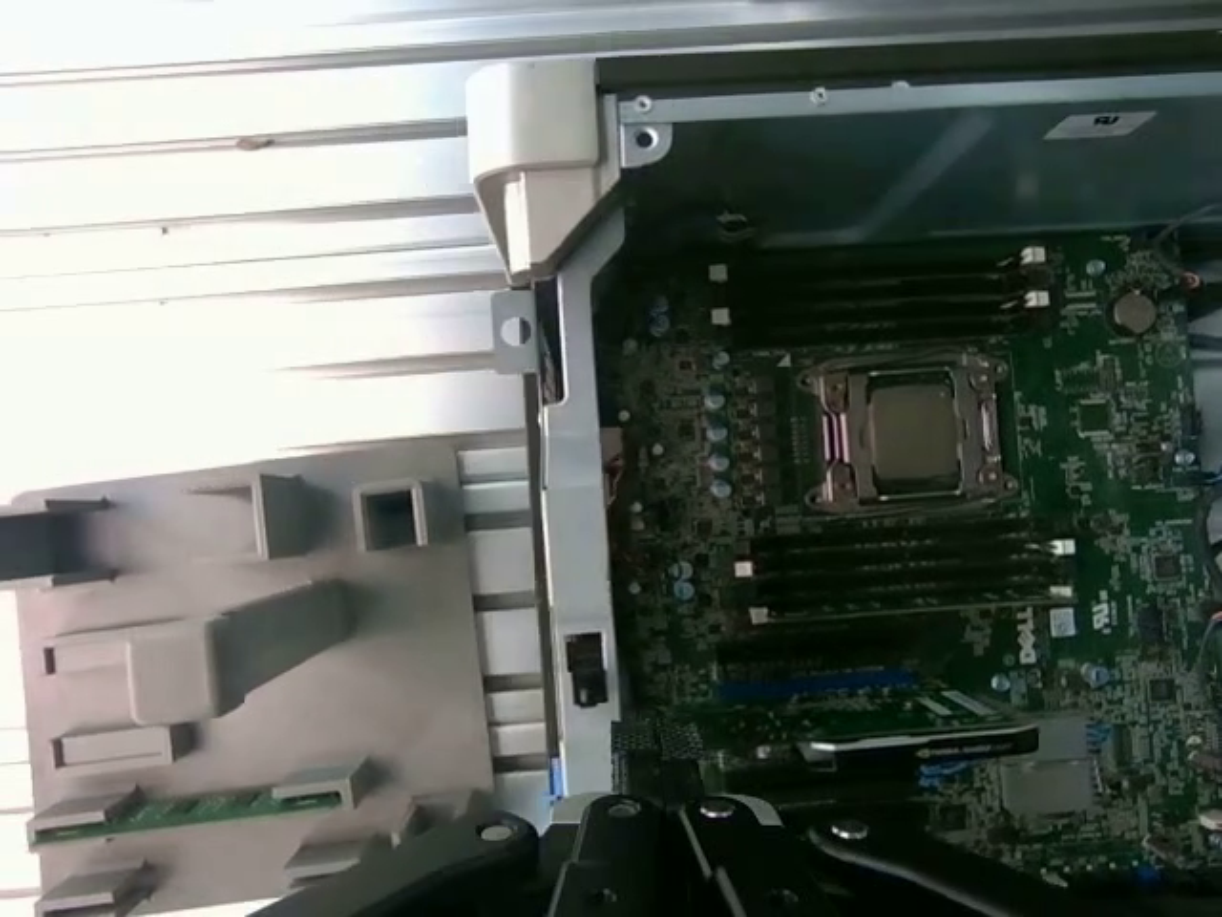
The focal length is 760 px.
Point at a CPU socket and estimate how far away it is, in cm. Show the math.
Pixel: (909, 421)
Endpoints: (821, 436), (997, 425)
Span in pixels = sqrt((997 - 821)^2 + (436 - 425)^2) = 176 px
True span ≈ 8.4 cm
Distance from the camera = focal length * true span / span in pixels = 760 * 8.4 / 176 = 36.3 cm
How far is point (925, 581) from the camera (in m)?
0.355
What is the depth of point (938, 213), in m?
0.330
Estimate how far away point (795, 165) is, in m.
0.265
